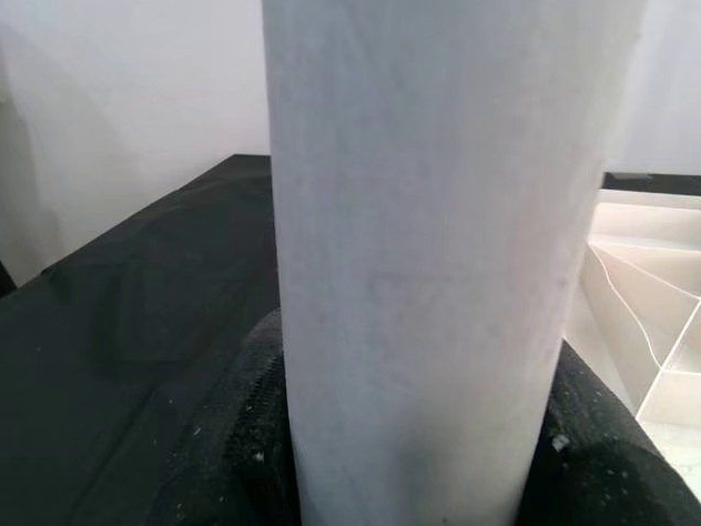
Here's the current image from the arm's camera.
<question>Could you tell me how far apart the leg at (442,253) and the spot at pixel (457,349) really are? Roughly is fine.</question>
<answer>The distance is about 1cm.</answer>
<question>How far would I have to move to get from the spot at pixel (505,451) to the spot at pixel (473,513) in a straight line? Roughly is fine.</question>
<answer>I get 1cm.</answer>
<question>Estimate how far from the lens the spot at pixel (28,196) is. Roughly is fine.</question>
<answer>88cm from the camera.</answer>
